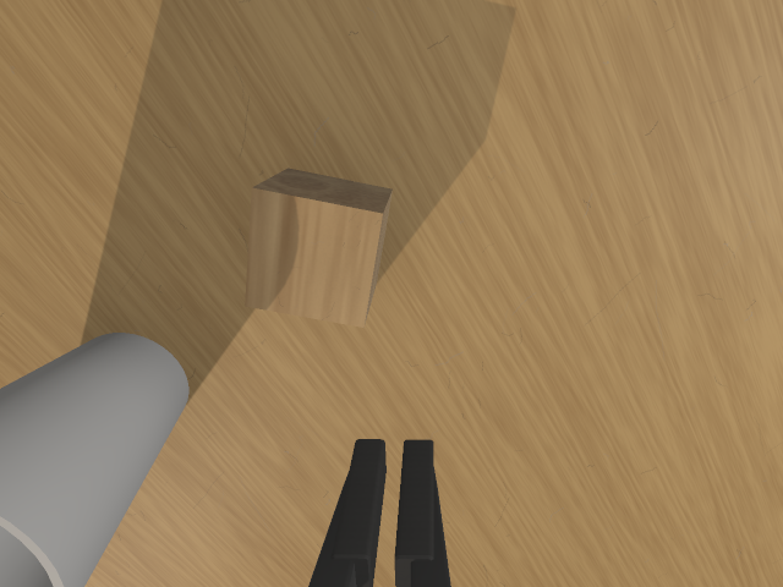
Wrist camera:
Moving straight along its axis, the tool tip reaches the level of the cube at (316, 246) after 5 cm.
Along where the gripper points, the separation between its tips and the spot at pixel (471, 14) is 9 cm.
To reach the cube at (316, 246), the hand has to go left.
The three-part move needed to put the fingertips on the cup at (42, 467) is 10 cm to the left, 1 cm down and 0 cm forward.
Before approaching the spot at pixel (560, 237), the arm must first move 6 cm to the right and 4 cm up.
